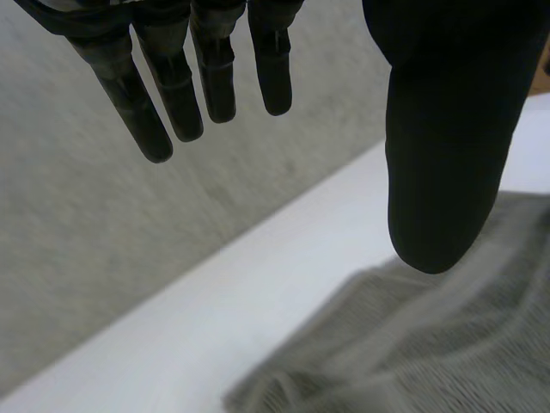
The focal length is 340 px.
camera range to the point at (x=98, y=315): 61 cm
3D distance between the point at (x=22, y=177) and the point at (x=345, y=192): 57 cm
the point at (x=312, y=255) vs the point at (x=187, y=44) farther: the point at (x=187, y=44)
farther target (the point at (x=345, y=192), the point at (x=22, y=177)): the point at (x=345, y=192)
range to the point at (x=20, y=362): 55 cm
